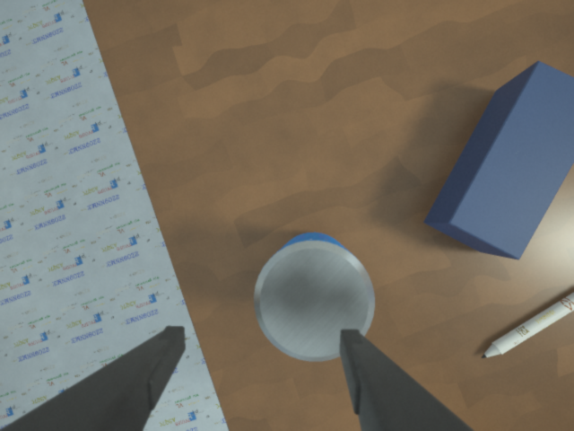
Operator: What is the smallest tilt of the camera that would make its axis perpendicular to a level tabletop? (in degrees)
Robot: 4
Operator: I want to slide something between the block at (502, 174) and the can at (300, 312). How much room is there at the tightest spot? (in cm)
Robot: 7
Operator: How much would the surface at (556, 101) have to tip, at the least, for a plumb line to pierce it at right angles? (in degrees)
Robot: 0
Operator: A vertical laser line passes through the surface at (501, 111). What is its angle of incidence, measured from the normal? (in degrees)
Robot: 90
